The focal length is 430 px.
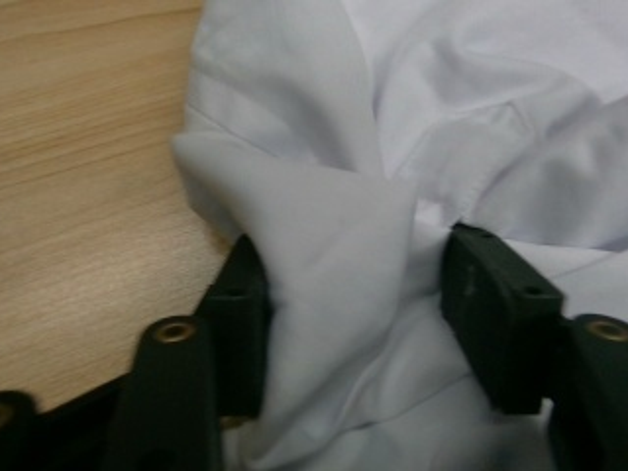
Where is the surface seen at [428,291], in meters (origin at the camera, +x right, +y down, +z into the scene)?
(0.027, 0.013, 0.098)

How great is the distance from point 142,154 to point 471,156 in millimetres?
89

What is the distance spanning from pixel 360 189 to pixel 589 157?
2.44 inches

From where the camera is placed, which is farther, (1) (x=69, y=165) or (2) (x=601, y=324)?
(1) (x=69, y=165)

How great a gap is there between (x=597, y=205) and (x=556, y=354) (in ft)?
0.170

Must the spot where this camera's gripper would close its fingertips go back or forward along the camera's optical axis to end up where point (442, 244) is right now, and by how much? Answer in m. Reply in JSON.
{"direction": "back", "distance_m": 0.018}

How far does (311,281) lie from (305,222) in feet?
0.042

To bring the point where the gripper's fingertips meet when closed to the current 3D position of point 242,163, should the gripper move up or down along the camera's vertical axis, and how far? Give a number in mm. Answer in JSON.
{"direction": "up", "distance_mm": 23}

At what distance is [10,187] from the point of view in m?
0.115

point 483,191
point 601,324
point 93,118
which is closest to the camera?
point 601,324

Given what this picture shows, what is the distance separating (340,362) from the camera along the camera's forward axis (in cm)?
8.2

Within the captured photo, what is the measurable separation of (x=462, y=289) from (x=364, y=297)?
0.069ft

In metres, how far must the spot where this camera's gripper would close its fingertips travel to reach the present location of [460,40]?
0.071

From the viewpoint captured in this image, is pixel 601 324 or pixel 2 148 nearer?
pixel 601 324

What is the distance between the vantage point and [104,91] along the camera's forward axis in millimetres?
126

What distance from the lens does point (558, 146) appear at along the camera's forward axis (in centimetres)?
10.7

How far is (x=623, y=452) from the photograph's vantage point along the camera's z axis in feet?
0.162

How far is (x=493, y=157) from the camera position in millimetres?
105

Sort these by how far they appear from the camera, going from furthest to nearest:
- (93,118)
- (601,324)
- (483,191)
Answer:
(93,118)
(483,191)
(601,324)

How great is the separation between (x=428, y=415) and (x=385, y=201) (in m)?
0.045

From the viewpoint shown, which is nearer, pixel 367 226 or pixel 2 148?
pixel 367 226

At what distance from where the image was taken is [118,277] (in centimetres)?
11.0

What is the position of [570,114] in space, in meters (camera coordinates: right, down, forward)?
(0.071, -0.034, 0.116)

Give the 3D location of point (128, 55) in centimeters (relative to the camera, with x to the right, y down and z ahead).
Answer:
(-5.7, -5.5, 13.1)

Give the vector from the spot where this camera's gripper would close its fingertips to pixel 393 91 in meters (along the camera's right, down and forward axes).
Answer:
(0.010, -0.046, 0.001)

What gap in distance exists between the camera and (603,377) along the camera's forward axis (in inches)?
2.27

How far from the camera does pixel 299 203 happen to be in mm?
90
